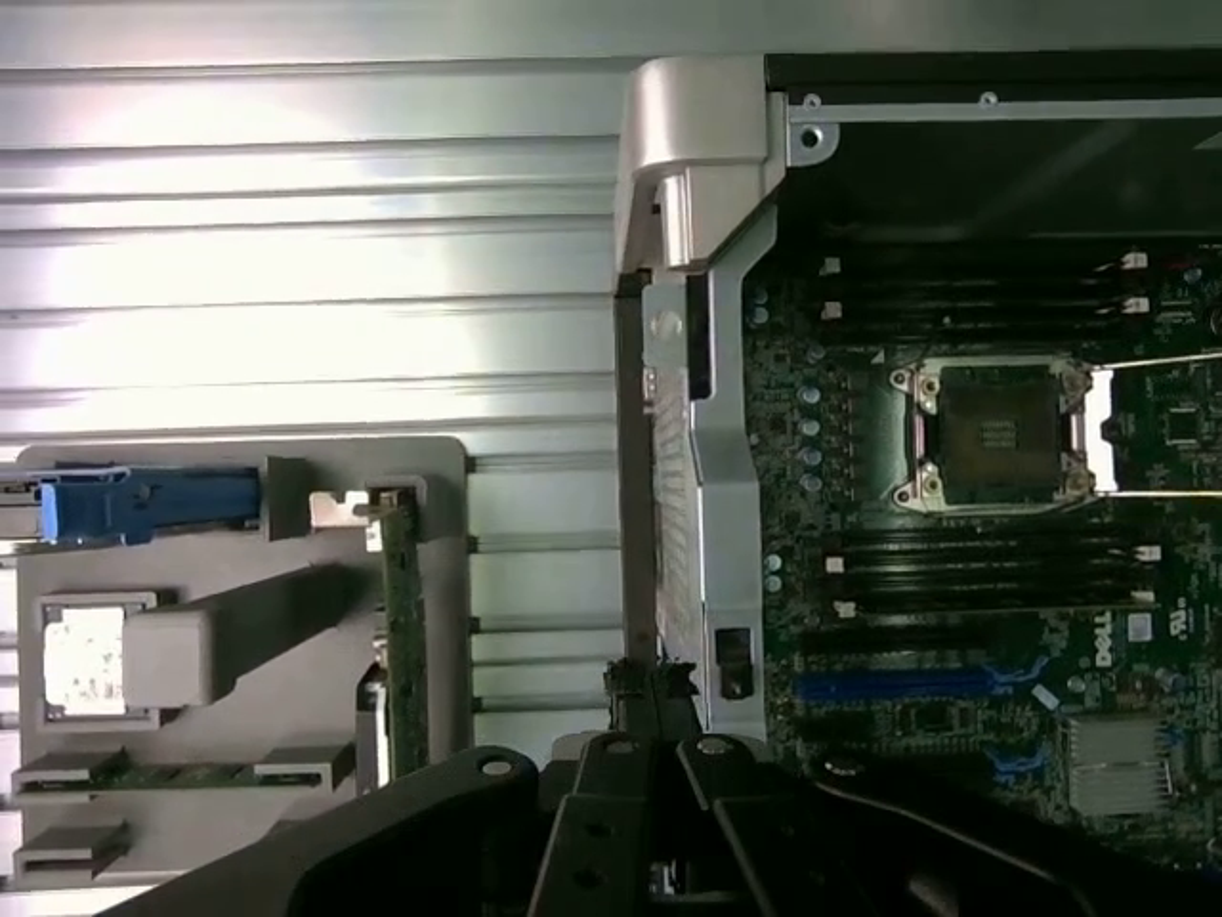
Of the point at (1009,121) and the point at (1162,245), the point at (1162,245) is lower.
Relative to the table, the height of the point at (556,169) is 0 cm.
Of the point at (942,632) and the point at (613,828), the point at (613,828) is higher.
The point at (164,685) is 14 cm above the table.
